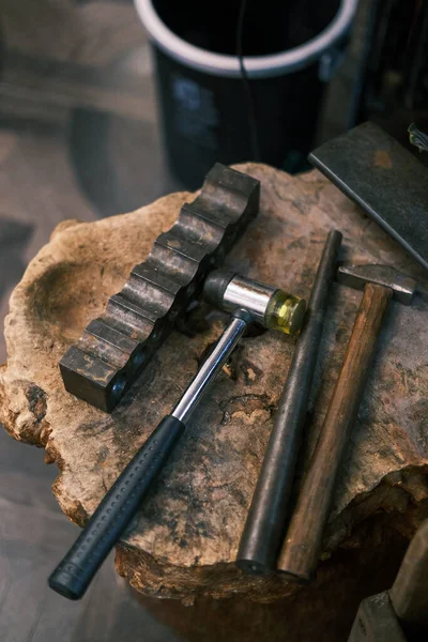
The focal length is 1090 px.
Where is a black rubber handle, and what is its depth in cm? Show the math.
Position in the image: (116, 511)
Edge pixels: (60, 593), (178, 419)
Apparent size = √((178 − 60)² + (593 − 419)²) = 210 px
Actual size ≈ 14.9 cm
Depth = focal length × actual size ÷ apparent size = 1090 × 14.9 ÷ 210 = 77.3 cm
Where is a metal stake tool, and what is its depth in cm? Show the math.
Position in the image: (288, 432)
Edge pixels: (253, 570), (333, 230)
Apparent size = √((333 − 253)² + (570 − 230)²) = 349 px
Actual size ≈ 25.6 cm
Depth = focal length × actual size ÷ apparent size = 1090 × 25.6 ÷ 349 = 80.0 cm
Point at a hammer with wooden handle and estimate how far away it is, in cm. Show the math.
Position in the image: (339, 415)
Edge pixels: (290, 578), (384, 265)
Apparent size = √((384 − 290)² + (578 − 265)²) = 327 px
Actual size ≈ 24.6 cm
Depth = focal length × actual size ÷ apparent size = 1090 × 24.6 ÷ 327 = 82.0 cm
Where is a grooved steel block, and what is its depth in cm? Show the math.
Position in the image: (158, 290)
Edge pixels: (79, 397), (246, 174)
Apparent size = √((246 − 79)² + (397 − 174)²) = 279 px
Actual size ≈ 22.1 cm
Depth = focal length × actual size ÷ apparent size = 1090 × 22.1 ÷ 279 = 86.3 cm
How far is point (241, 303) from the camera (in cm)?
87.2
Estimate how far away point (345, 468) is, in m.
0.825
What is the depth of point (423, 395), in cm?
85.9
